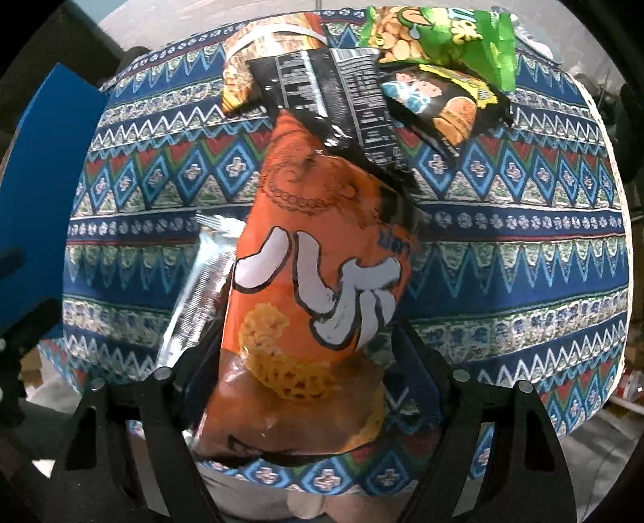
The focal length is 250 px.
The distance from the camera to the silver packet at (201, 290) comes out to 13 cm.
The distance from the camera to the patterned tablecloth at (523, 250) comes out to 13 cm.
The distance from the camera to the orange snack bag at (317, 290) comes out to 8 cm.
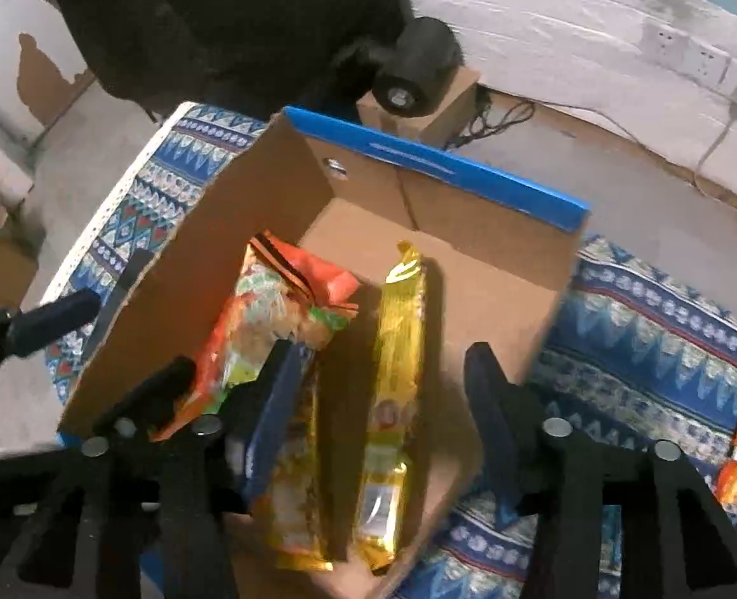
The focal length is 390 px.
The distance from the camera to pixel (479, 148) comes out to 79 cm.
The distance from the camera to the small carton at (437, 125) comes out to 72 cm.
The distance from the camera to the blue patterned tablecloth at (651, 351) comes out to 23 cm.
